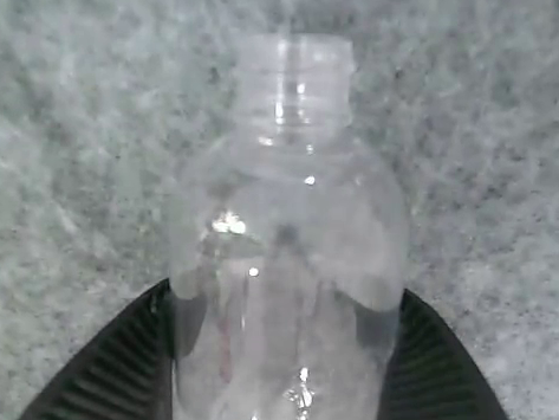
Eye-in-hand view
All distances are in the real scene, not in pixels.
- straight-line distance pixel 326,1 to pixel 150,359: 3 in
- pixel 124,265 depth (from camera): 5 in
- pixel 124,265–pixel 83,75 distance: 2 in
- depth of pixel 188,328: 4 in
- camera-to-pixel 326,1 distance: 4 in
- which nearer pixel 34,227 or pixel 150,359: Pixel 150,359
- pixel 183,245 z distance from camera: 5 in
